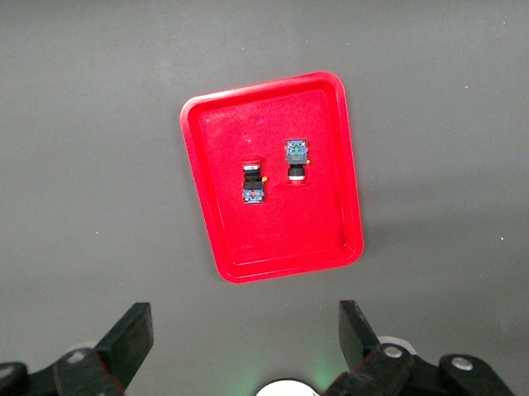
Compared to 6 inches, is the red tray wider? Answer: yes
